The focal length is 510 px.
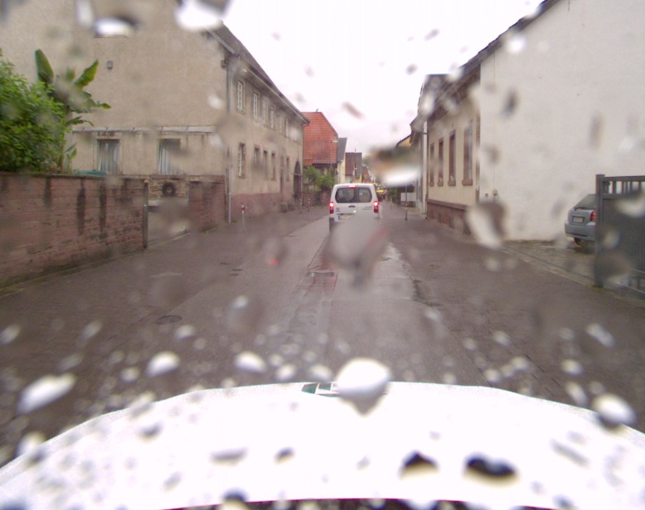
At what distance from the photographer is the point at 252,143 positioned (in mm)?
24871

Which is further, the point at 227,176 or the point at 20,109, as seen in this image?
the point at 227,176

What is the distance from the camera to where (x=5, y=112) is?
6707 millimetres

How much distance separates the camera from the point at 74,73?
382 inches

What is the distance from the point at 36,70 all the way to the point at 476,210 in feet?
38.1

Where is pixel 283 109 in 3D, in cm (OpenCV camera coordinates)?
(-256, -953, 3290)

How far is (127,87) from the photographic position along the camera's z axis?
21215mm

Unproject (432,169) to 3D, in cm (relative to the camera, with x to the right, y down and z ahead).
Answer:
(556, -426, 2521)

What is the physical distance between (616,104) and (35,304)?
15113 millimetres

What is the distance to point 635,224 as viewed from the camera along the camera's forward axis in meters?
6.89

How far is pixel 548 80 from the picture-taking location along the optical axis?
548 inches

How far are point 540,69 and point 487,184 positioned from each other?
364 cm

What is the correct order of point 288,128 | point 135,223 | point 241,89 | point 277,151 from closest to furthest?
point 135,223
point 241,89
point 277,151
point 288,128

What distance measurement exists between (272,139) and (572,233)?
2041cm

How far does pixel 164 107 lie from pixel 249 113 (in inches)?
179

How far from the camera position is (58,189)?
820 cm

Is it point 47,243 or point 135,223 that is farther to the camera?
point 135,223

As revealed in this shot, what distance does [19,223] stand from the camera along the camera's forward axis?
7.33m

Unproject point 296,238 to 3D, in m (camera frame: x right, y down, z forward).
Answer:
(-0.78, -0.54, 15.77)

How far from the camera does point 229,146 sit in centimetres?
2110

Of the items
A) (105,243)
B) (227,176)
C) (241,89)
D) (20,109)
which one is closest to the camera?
(20,109)

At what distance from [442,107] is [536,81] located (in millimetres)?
7253

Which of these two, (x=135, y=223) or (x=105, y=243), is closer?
(x=105, y=243)
